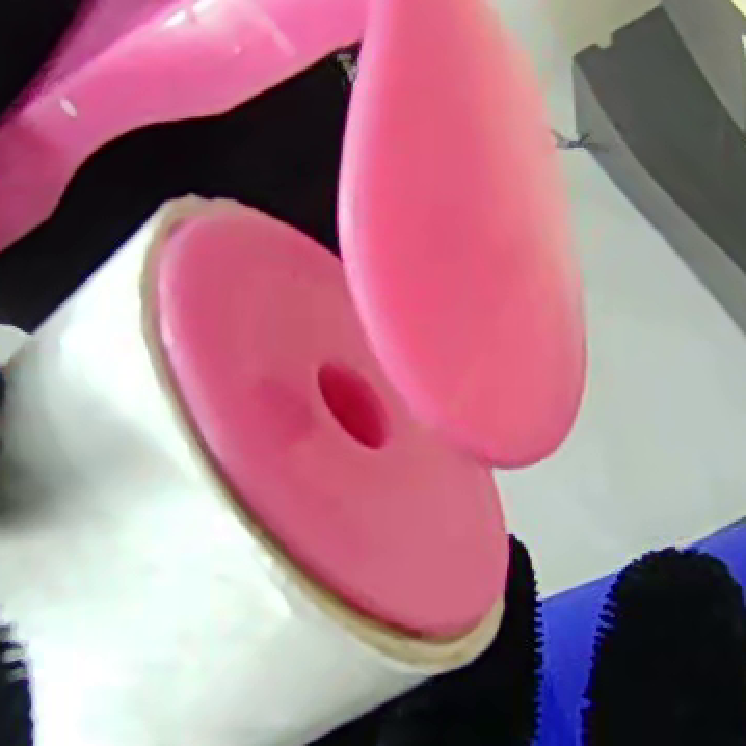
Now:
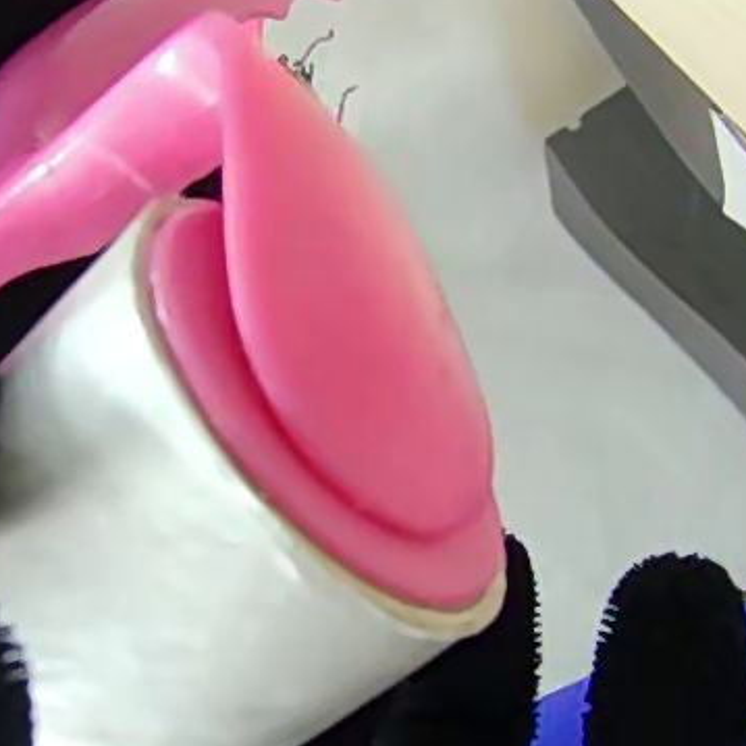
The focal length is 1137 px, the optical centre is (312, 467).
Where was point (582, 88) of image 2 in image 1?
[616, 4]
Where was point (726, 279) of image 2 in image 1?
[744, 211]
